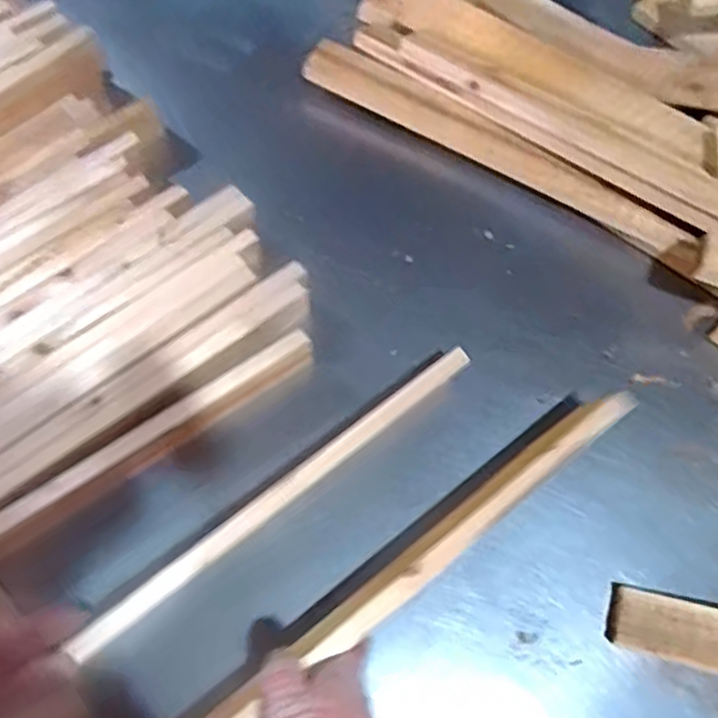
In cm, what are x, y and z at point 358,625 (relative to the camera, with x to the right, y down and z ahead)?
(-0.1, 20.2, 49.3)

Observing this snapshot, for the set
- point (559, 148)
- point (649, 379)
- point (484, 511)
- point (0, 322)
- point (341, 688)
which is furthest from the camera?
point (559, 148)

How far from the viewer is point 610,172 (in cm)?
75.1

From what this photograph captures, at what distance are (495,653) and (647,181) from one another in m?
0.508

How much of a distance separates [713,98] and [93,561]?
76.7 cm

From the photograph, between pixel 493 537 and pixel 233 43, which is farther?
pixel 233 43

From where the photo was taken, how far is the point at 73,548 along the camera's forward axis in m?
0.561

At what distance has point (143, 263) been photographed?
0.637m

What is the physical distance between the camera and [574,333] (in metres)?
0.723

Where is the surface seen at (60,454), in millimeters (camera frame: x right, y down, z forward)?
(-259, 83, 554)

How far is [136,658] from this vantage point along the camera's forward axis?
1.743 feet

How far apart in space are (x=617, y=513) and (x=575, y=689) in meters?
0.161

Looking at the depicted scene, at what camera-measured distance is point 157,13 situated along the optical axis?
0.829 m

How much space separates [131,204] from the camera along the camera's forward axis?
2.186 ft

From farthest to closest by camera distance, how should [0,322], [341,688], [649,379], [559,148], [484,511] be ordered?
1. [559,148]
2. [649,379]
3. [0,322]
4. [484,511]
5. [341,688]

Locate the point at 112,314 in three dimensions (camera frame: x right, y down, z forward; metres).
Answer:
(-0.233, -0.041, 0.616)

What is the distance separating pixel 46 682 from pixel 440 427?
0.405 meters

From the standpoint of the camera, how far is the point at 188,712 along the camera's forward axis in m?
0.517

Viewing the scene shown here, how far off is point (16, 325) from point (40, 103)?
25.4 cm

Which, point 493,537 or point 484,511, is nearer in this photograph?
point 484,511

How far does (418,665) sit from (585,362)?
0.347 metres

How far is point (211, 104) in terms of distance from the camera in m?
0.788
